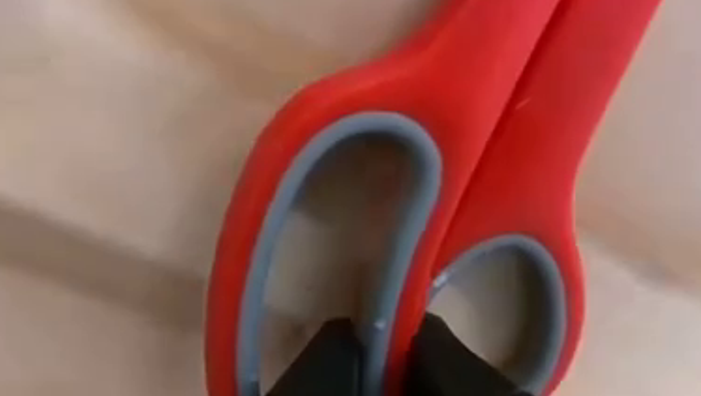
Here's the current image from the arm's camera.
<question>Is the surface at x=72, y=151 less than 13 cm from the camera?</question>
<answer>yes</answer>
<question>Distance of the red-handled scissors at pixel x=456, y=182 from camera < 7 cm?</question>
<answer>no</answer>
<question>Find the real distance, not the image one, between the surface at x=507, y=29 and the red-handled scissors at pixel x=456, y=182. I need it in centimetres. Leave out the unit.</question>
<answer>2.1</answer>
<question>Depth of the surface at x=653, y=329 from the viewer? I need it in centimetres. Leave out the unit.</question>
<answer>11.2</answer>
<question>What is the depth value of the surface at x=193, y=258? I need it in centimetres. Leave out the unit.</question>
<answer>9.4</answer>
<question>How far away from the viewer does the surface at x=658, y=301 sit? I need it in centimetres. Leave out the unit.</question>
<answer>10.9</answer>
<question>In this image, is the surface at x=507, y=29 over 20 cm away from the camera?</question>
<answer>no</answer>
